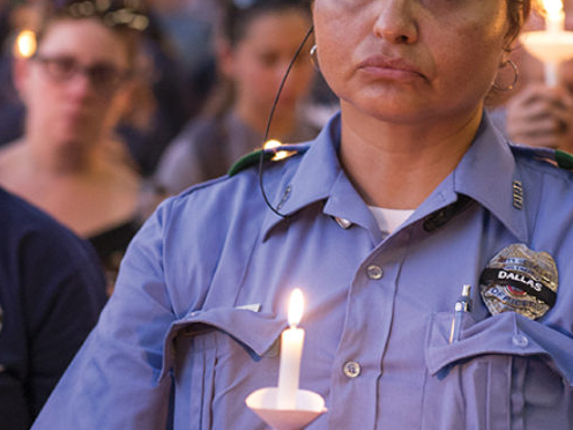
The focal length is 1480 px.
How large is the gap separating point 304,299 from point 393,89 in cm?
38

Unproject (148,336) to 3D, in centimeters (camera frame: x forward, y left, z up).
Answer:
(247, 23, -20)

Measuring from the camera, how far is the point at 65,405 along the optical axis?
2.51 meters

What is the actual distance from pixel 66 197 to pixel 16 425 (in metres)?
1.90

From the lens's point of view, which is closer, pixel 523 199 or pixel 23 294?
pixel 523 199

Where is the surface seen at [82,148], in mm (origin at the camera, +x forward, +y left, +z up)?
(5251, 715, 235)

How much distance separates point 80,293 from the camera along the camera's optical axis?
3.44 meters

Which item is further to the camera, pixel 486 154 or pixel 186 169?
pixel 186 169

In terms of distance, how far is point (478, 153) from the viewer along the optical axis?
249cm

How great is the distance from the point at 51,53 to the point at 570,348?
133 inches

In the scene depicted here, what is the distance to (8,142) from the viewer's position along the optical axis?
20.5 ft

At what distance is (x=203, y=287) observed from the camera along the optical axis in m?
2.49

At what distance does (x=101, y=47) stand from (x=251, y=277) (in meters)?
2.98

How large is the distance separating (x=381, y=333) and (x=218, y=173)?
3.16 meters

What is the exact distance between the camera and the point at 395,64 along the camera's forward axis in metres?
2.40

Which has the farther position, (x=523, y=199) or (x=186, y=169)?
(x=186, y=169)

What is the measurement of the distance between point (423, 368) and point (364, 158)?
0.43m

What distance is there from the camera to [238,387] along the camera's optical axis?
238 centimetres

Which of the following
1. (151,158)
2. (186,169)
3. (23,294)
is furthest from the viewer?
(151,158)

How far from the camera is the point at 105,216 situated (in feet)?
16.8

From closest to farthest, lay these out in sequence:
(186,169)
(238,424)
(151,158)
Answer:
(238,424) < (186,169) < (151,158)

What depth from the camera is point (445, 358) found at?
2296 mm

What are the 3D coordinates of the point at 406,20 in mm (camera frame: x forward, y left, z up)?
(2383, -194, 317)
